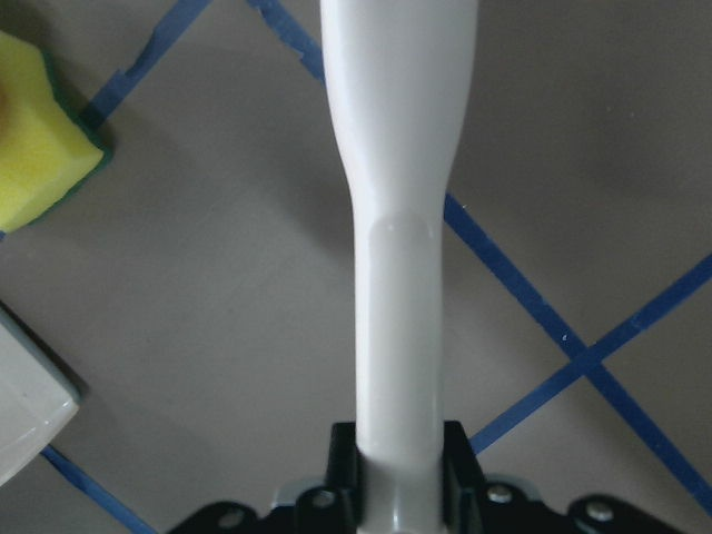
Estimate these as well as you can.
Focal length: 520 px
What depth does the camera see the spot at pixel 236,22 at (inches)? Around 8.2 inches
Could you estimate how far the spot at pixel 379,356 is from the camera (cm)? Around 13.1 centimeters
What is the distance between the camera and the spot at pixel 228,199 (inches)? Around 8.9 inches
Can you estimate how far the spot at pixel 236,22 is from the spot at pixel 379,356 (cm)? Around 15.2 centimeters
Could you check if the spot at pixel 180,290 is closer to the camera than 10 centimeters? No
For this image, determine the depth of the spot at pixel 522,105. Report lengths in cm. Around 21.1 centimeters
